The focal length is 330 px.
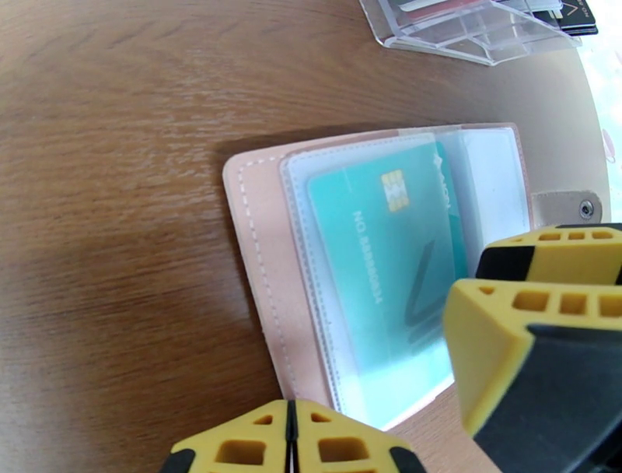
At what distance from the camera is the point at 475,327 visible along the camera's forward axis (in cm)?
6.7

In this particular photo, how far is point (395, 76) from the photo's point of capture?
10.3cm

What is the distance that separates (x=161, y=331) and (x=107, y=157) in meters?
0.04

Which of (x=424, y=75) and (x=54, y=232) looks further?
(x=424, y=75)

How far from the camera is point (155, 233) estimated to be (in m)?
0.07

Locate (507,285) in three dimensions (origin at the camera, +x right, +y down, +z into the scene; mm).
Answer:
(52, 10, 68)

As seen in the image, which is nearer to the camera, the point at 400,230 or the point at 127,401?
the point at 127,401

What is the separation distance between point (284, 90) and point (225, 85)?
1.7 centimetres

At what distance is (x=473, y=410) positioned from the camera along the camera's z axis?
6.1 centimetres

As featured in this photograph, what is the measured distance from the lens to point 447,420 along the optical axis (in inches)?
4.95

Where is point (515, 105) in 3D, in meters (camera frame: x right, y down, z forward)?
(0.129, -0.082, 0.145)

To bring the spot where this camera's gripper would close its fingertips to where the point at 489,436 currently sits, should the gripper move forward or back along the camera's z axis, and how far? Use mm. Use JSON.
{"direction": "back", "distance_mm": 36}

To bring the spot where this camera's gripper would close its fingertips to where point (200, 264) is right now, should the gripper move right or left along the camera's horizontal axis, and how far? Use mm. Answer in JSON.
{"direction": "left", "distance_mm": 26}

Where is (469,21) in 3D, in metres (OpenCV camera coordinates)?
(0.063, -0.081, 0.083)

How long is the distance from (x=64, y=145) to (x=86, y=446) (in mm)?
82

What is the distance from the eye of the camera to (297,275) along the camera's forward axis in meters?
0.09

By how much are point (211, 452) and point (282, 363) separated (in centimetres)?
3.3

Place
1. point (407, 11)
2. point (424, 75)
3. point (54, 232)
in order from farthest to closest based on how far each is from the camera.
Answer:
point (424, 75)
point (407, 11)
point (54, 232)

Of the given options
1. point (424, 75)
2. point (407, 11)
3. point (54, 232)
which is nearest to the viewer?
point (54, 232)

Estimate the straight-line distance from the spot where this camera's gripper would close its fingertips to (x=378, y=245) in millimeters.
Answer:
53

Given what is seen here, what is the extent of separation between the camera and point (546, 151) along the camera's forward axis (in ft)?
0.55

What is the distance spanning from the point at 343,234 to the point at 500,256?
0.06 meters

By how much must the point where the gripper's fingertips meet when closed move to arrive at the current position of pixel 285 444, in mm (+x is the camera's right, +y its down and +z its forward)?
(-5, -2, -25)

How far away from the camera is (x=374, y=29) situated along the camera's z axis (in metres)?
0.10

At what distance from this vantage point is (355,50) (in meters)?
0.10

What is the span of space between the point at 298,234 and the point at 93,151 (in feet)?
0.19

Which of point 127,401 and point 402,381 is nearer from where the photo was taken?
point 127,401
